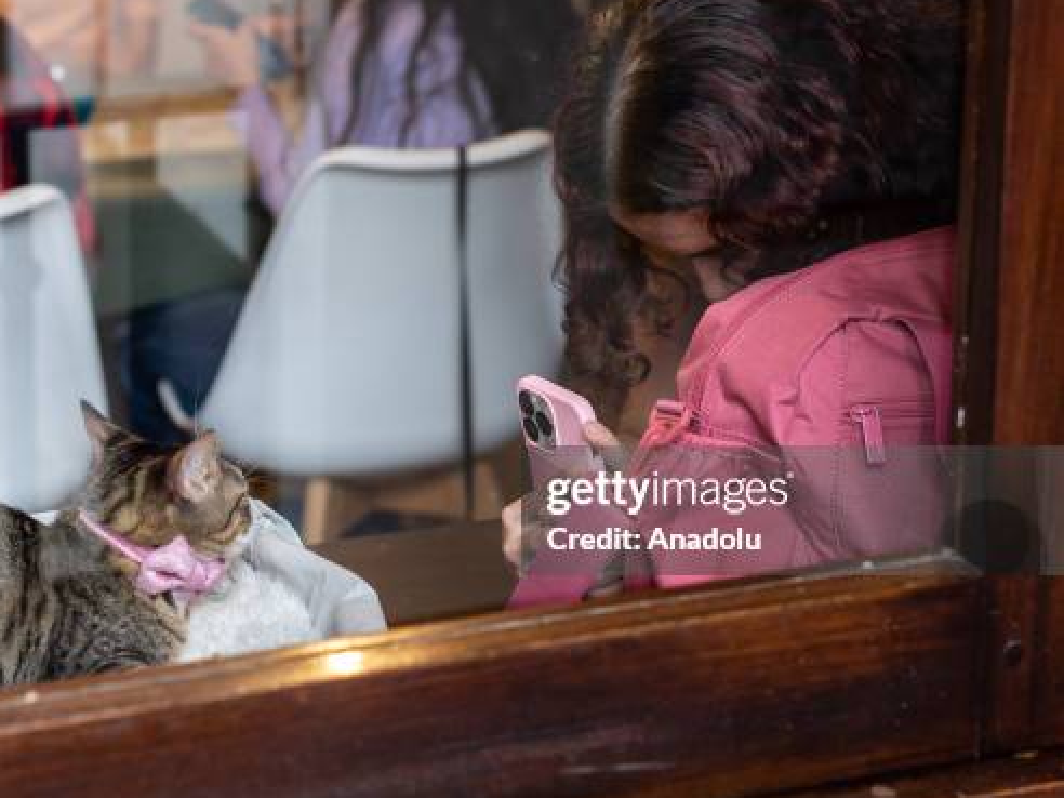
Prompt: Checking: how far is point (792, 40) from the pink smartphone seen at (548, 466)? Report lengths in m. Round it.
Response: 0.4 m

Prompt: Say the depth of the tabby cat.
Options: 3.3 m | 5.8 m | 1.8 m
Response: 1.8 m

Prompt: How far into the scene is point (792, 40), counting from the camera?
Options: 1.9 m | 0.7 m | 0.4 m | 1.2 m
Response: 1.9 m

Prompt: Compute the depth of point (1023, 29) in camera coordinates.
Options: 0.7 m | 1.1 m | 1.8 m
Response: 1.8 m

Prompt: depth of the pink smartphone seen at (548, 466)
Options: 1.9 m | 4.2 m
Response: 1.9 m

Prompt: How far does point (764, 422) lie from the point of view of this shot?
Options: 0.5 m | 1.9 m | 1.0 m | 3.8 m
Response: 1.9 m

